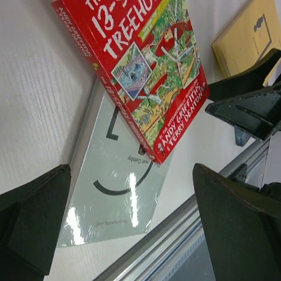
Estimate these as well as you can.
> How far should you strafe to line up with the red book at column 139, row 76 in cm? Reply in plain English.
The side-to-side move that centers the gripper on the red book at column 139, row 76 is 0.7 cm right.
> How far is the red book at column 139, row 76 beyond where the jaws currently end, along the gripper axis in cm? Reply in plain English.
Along the tool axis, the red book at column 139, row 76 sits beyond the tool tip by 10.6 cm.
